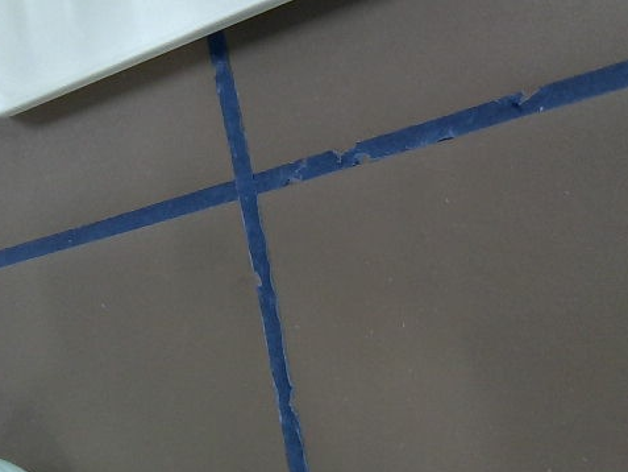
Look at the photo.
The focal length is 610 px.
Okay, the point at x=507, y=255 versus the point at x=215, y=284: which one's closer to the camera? the point at x=507, y=255
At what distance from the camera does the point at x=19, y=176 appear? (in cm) 36.0 centimeters
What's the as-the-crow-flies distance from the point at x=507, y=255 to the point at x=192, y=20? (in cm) 19.0 centimeters
